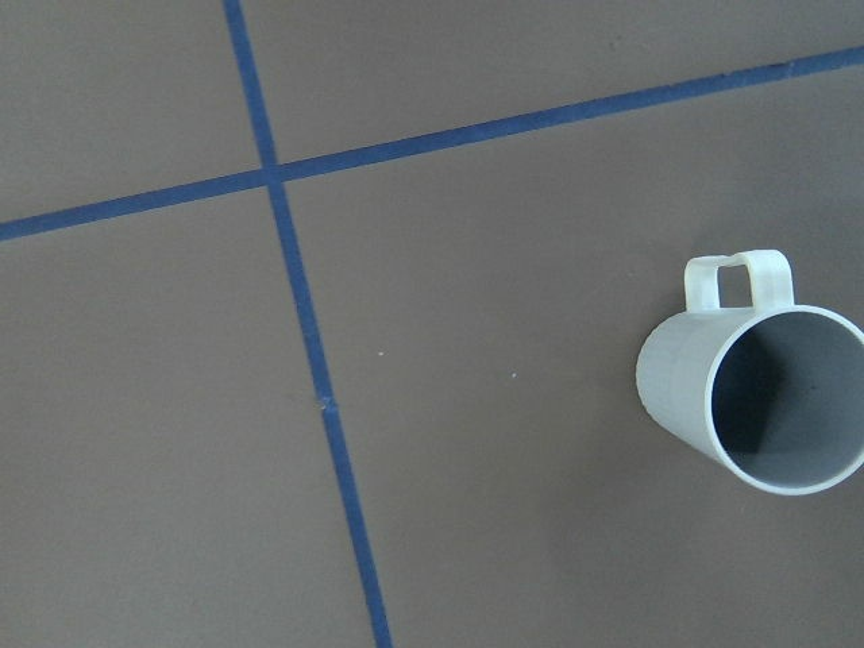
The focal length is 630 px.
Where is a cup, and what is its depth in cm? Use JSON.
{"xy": [790, 358], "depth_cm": 33.1}
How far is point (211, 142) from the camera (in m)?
0.356
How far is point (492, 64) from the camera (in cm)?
35.9
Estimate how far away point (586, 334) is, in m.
0.368
